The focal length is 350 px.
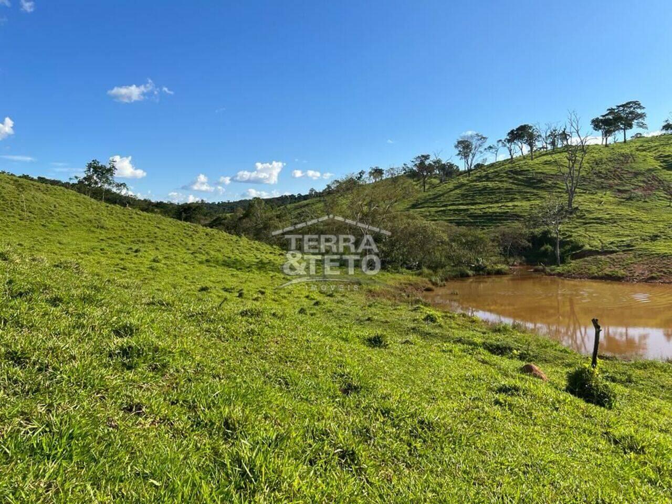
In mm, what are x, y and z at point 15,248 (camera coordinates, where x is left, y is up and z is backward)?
(11571, 123, -12562)

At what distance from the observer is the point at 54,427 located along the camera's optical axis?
2.90 m

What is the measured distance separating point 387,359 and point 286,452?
5.12 m

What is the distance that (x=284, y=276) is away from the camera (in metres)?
26.1

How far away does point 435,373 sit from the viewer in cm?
776

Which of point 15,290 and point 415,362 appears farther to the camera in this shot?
point 415,362

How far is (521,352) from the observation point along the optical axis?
41.3ft

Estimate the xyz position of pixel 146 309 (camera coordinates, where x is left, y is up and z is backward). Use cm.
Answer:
(395, -120, -725)

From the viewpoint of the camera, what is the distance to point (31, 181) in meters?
34.5

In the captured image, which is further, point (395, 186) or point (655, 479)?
point (395, 186)

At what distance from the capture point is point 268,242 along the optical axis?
5431cm

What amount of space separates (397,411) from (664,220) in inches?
2433

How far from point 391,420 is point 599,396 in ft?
19.5

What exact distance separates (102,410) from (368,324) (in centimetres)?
1206

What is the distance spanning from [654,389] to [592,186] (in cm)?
7308

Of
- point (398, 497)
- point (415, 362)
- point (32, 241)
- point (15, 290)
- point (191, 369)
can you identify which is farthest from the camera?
point (32, 241)

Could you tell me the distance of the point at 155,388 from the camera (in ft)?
13.4

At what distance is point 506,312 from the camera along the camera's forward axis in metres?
23.0

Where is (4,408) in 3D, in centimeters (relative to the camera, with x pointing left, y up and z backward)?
(288, -136, -303)

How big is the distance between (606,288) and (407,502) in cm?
3559

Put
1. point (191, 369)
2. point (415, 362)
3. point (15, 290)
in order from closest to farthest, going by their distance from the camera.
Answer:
point (191, 369) → point (15, 290) → point (415, 362)

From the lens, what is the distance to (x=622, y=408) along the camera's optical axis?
295 inches

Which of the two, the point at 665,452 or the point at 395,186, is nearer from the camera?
the point at 665,452
